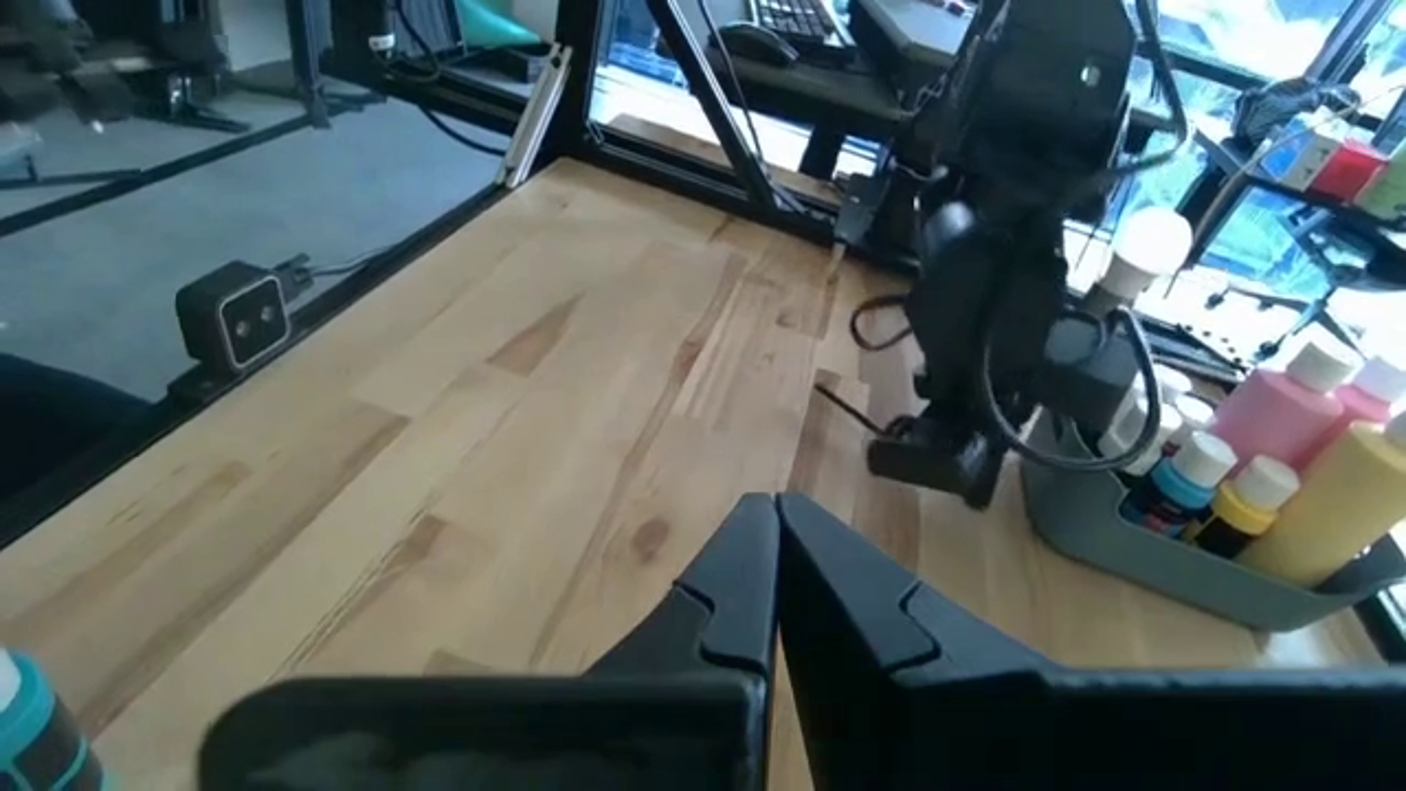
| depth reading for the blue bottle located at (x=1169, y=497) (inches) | 16.9 |
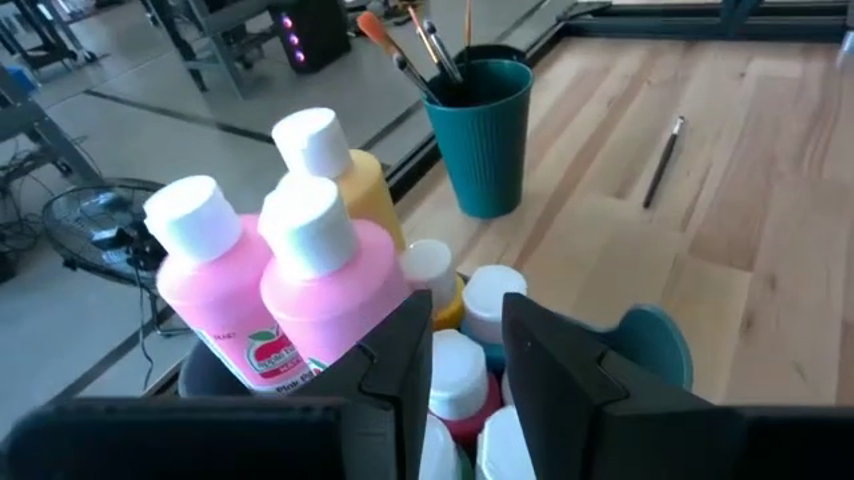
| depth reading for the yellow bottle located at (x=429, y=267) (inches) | 7.6 |
